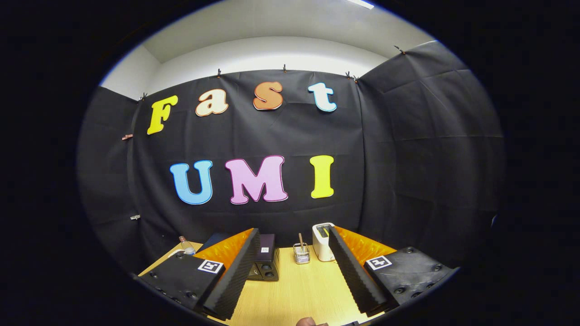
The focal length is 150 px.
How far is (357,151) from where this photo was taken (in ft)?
2.988

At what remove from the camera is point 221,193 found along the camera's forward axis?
0.794 metres

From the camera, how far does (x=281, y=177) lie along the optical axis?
2.760 ft

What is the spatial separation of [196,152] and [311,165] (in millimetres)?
721

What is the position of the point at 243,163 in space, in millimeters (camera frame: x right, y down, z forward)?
(-293, -9, 812)

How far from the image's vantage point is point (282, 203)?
846mm

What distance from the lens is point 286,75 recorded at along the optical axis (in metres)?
0.833

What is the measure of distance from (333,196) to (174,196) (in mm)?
1099

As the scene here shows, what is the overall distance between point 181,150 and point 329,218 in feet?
3.650

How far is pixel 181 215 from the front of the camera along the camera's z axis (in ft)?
2.431

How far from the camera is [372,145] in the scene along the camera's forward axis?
875 millimetres

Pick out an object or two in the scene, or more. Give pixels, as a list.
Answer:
- wire basket [301, 253]

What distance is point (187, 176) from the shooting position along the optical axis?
2.471 feet

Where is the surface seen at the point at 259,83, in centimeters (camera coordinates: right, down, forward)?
(-22.9, -62.6, 80.6)

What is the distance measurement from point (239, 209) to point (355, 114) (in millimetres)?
1062
